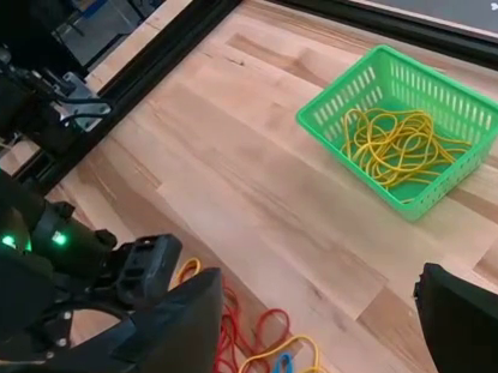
To line the gripper up with the green basket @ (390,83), it should move 94 millimeters right and 44 millimeters up.
The fingertips would come level with the green basket after a forward move of 322 millimeters.
